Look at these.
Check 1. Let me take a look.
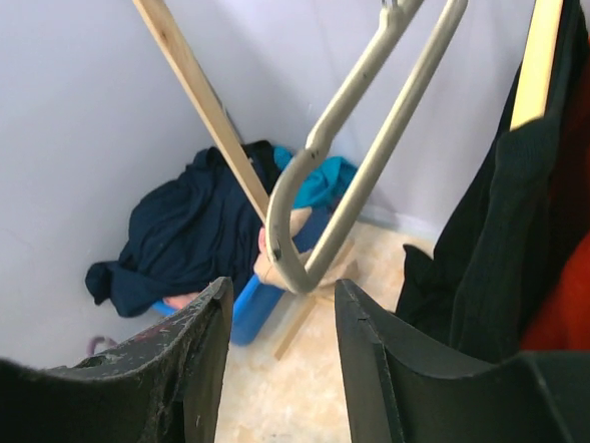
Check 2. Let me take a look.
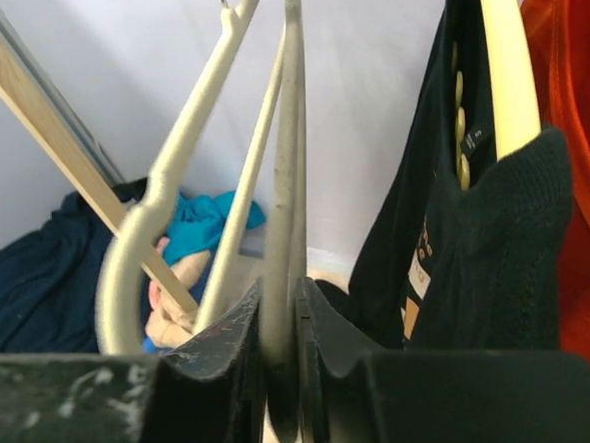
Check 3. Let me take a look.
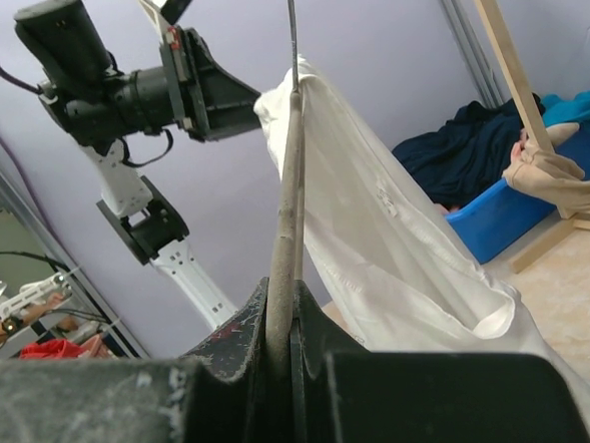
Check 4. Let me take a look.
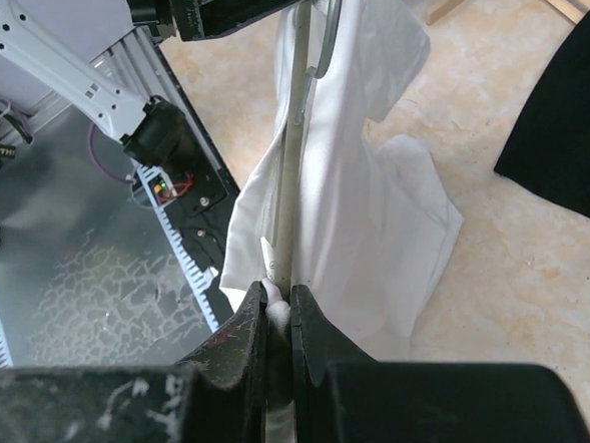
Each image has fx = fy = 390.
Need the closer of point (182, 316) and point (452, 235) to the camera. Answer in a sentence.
The nearer to the camera, of point (182, 316) and point (452, 235), is point (452, 235).
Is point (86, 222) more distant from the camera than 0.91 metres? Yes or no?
No.
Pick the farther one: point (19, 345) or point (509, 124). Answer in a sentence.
Ranking point (19, 345) and point (509, 124) by depth, the farther comes out as point (19, 345).
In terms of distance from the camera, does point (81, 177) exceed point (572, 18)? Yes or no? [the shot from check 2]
Yes.
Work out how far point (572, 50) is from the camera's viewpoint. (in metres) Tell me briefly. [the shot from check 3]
The depth of point (572, 50) is 0.749 metres.
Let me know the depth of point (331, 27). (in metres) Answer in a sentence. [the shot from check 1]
Seen from the camera, point (331, 27) lies at a depth of 0.578 metres.
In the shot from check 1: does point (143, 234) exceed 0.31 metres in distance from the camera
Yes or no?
Yes.
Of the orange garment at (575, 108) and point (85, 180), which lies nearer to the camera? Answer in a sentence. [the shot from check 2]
Of the orange garment at (575, 108) and point (85, 180), nearest the camera position is the orange garment at (575, 108).
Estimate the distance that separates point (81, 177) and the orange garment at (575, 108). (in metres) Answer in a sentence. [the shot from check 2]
The distance separating point (81, 177) and the orange garment at (575, 108) is roughly 0.387 metres.
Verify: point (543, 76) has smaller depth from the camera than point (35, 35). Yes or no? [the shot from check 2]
Yes.
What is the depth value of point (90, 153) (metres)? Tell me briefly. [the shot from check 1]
Along the camera's viewing axis, point (90, 153) is 0.714 metres out.
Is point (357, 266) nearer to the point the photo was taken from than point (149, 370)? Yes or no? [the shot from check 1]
No.
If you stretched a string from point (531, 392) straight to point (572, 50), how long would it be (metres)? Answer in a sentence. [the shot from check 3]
The direct distance between point (531, 392) and point (572, 50) works out to 0.943 metres.
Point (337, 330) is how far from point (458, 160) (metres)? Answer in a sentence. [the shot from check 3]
The segment joining point (458, 160) and point (337, 330) has a length of 0.823 metres.
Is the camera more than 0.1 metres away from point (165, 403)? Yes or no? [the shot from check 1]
No.
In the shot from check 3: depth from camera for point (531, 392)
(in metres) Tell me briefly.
The distance from the camera to point (531, 392) is 0.033 metres.
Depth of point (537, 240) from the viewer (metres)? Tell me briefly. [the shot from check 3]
In camera coordinates, point (537, 240) has a depth of 0.648 metres.
